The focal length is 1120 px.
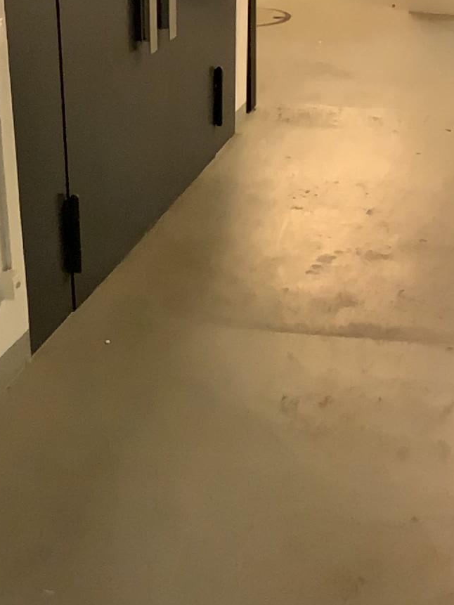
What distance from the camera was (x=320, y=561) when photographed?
2.83 meters

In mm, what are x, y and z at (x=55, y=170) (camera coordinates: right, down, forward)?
(-570, -440, 3702)

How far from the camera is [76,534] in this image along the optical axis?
2908 millimetres

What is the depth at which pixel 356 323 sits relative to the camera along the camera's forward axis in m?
3.94

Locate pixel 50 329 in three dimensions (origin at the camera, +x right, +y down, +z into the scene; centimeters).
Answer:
(-61, 9, 386)

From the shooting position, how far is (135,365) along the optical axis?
3693mm

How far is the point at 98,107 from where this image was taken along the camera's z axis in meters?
3.99

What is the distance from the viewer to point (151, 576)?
2.76 meters

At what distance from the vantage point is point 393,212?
4.83 meters

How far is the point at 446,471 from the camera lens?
3.17 metres

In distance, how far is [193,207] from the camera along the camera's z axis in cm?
486

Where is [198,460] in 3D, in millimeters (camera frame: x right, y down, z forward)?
(-83, 445, 3213)
